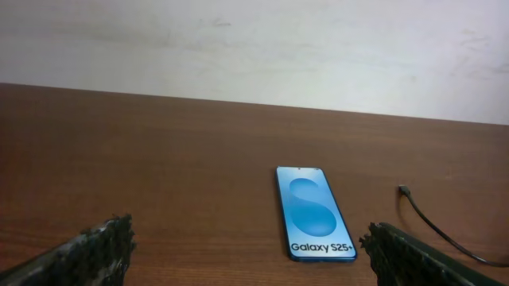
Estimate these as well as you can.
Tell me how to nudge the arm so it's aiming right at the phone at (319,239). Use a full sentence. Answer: You point straight at the phone after moving 74 millimetres right and 157 millimetres down.
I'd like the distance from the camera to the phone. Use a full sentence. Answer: The phone sits 296 millimetres from the camera.
